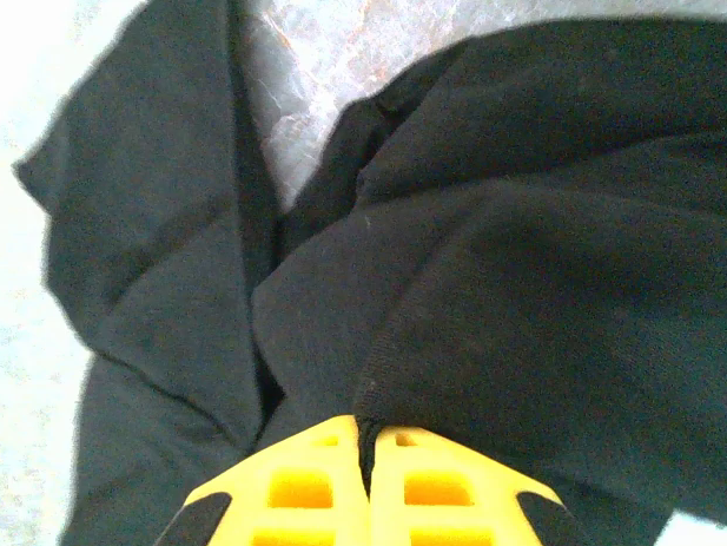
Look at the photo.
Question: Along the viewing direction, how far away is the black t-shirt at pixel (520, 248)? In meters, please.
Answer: 0.116

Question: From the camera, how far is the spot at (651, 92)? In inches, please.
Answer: 4.8

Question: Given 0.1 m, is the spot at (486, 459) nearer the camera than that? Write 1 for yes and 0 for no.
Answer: 1

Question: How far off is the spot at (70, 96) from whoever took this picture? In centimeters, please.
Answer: 25.4

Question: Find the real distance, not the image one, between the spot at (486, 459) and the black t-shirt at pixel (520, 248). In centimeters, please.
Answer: 6.0

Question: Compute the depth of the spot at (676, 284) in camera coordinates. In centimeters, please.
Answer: 10.8

